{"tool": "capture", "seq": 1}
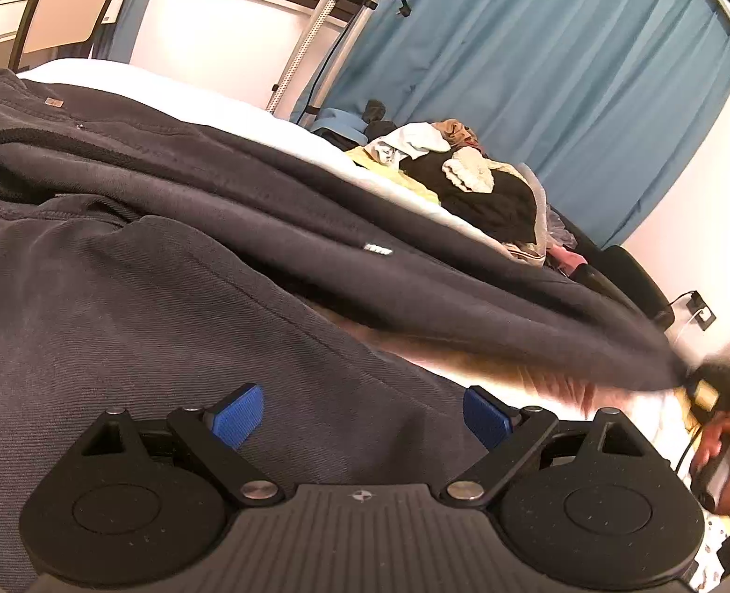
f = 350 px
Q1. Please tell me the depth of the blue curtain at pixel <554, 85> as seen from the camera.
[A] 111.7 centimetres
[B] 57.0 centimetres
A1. A

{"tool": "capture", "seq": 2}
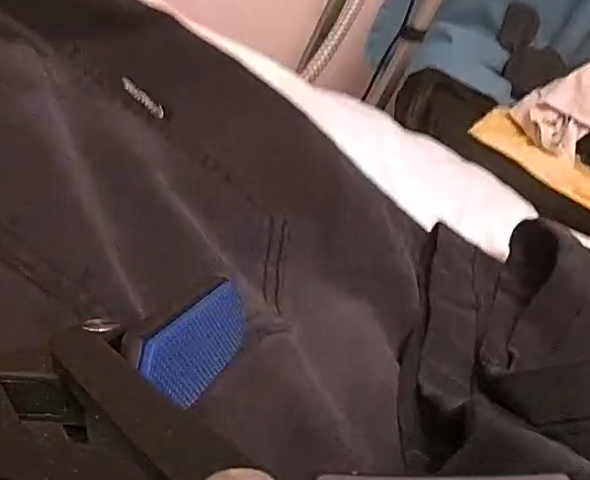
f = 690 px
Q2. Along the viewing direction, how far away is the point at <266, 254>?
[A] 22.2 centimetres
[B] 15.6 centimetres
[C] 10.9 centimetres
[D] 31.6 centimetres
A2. D

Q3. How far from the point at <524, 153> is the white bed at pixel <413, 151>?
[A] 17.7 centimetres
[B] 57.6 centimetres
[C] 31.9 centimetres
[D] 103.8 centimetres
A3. B

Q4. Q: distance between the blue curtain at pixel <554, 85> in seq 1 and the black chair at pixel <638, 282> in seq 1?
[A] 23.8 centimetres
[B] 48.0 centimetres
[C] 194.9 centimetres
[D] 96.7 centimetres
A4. D

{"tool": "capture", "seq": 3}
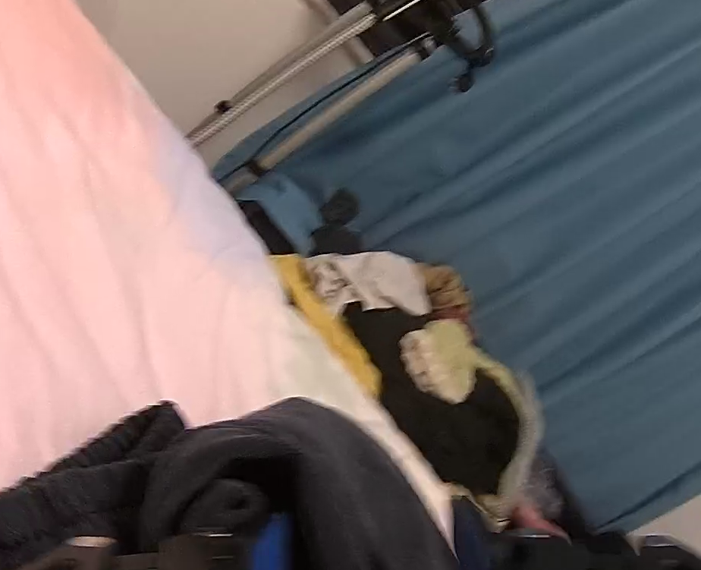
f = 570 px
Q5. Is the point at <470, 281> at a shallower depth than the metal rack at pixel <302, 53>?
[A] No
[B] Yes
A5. A

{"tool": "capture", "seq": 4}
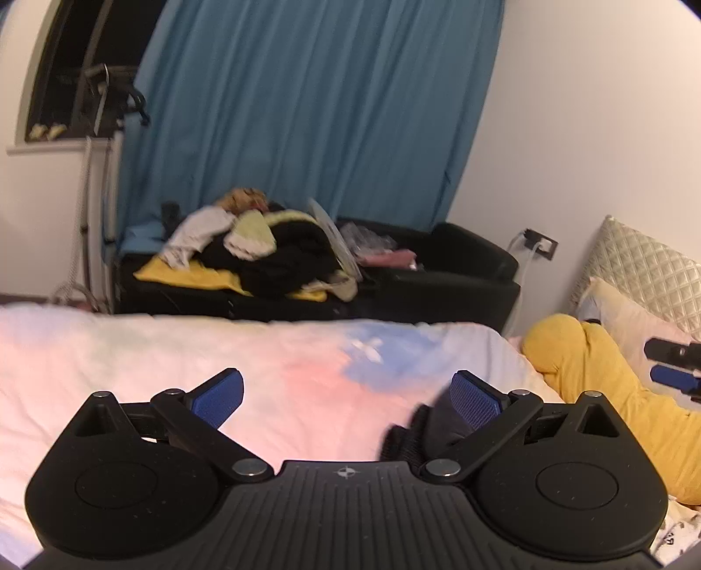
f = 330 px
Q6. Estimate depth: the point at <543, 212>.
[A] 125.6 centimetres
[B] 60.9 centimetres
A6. A

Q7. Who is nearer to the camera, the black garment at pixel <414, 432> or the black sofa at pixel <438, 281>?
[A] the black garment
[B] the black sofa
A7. A

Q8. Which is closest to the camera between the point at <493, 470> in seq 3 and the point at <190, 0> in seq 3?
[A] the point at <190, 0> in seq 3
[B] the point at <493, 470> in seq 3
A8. B

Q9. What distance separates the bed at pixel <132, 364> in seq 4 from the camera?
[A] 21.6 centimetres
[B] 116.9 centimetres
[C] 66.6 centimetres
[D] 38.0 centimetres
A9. D

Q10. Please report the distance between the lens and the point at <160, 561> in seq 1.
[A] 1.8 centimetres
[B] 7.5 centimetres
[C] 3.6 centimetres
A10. C

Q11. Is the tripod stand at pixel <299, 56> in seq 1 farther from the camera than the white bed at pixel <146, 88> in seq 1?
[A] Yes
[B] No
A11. A

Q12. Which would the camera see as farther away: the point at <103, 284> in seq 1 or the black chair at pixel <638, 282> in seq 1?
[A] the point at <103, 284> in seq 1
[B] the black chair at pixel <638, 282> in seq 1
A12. B

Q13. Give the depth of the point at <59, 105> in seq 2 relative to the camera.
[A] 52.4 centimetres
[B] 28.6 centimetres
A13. B

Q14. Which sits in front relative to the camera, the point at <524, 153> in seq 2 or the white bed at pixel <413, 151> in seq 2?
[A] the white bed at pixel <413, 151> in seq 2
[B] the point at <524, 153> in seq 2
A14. A

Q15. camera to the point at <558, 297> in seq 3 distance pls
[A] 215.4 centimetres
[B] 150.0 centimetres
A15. B

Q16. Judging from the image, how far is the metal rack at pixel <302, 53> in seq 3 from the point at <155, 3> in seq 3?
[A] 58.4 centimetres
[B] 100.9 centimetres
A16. A

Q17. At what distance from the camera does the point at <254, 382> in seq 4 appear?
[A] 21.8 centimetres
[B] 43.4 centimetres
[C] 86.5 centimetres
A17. B

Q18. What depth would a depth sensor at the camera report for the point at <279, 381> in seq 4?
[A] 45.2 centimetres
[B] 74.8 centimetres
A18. A

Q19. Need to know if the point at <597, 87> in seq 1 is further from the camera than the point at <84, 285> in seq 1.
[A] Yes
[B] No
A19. A

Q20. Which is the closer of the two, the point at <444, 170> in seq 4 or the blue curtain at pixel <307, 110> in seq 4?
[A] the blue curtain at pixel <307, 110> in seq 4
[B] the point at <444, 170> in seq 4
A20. A

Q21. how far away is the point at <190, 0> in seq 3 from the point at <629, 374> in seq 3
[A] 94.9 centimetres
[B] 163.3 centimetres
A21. B

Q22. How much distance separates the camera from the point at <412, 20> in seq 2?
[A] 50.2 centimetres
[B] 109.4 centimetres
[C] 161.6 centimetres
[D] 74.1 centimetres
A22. B

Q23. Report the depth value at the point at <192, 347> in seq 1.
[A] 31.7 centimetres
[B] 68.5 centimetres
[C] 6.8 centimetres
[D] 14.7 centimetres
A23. D

